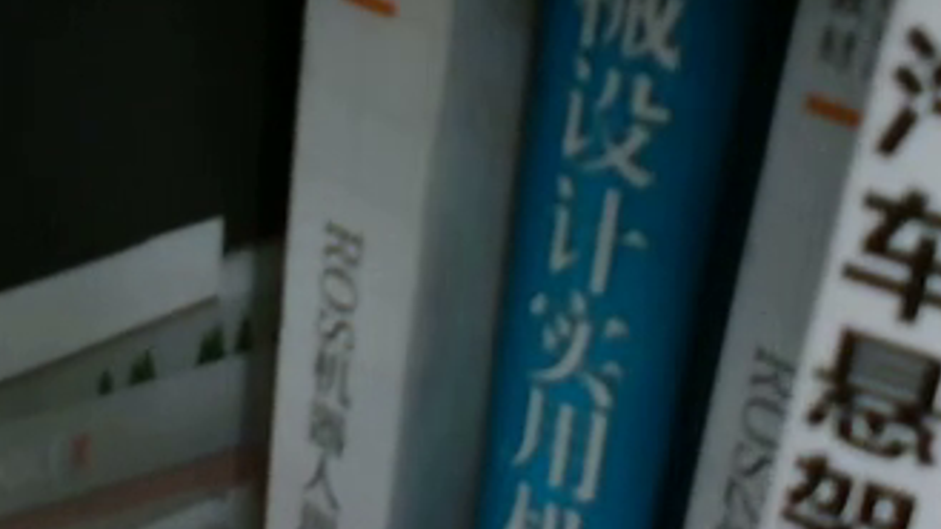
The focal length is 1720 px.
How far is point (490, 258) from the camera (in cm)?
16.2
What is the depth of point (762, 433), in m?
0.153
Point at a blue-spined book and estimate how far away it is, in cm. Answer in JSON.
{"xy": [613, 341], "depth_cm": 15.7}
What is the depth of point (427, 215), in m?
0.155
